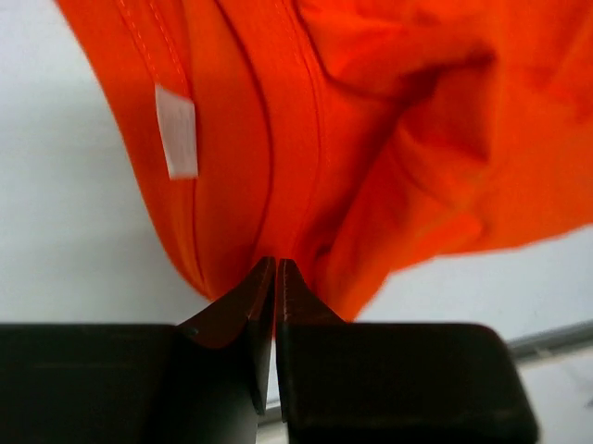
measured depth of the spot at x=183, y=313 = 182 millimetres
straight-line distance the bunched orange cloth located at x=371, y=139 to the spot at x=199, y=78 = 74 millimetres
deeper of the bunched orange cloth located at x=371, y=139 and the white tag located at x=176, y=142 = The bunched orange cloth
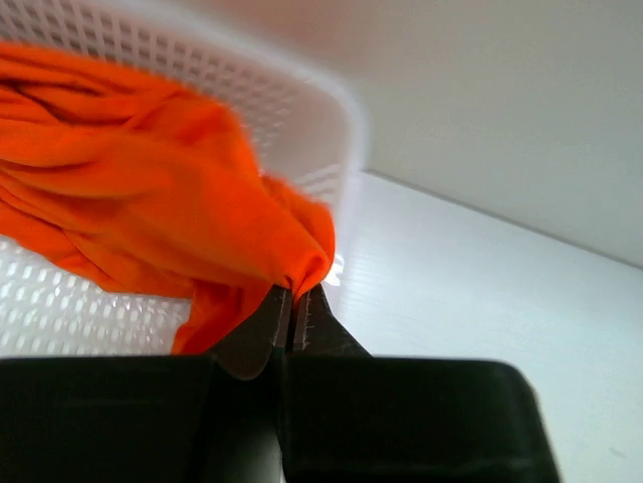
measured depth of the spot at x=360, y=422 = 31 millimetres
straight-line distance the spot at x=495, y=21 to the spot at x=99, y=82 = 227 millimetres
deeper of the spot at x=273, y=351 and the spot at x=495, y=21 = The spot at x=495, y=21
